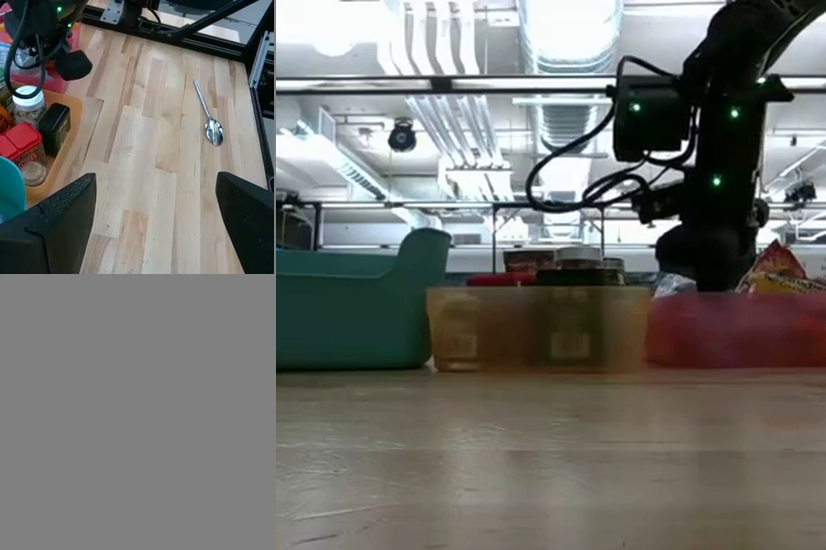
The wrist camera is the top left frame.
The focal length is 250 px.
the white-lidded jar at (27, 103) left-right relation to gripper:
Left
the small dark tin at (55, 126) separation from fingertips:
31.1 cm
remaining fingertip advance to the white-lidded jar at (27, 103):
27.3 cm
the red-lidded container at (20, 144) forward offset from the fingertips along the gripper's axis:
23.7 cm
